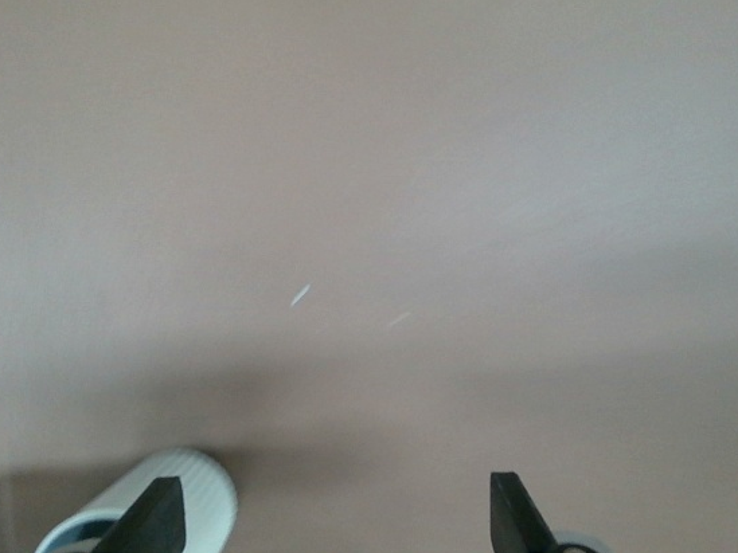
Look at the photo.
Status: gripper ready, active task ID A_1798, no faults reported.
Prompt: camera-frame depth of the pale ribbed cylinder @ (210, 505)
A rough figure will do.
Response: 31 centimetres

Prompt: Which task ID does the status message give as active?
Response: The active task ID is A_1798.

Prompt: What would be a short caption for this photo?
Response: Gripper view of a plain surface

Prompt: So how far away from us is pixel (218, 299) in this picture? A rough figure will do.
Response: 34 centimetres

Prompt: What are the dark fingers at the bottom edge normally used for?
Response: Gripping and holding objects

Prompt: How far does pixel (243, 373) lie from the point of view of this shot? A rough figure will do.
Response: 34 centimetres

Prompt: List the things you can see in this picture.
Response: There are two dark gripper fingers, a pale ribbed cylinder and a plain greyish-beige surface with two small light streaks.

